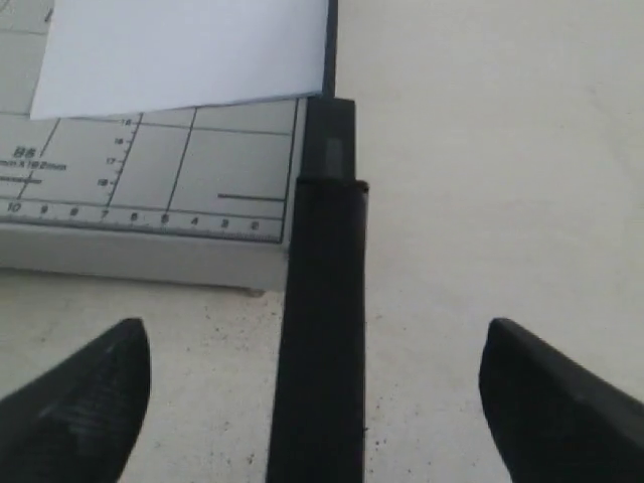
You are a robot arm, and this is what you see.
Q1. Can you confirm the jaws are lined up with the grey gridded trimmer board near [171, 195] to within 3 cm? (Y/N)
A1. N

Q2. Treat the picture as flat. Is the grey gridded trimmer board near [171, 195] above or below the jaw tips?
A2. above

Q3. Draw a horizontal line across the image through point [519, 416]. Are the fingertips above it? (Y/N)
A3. Y

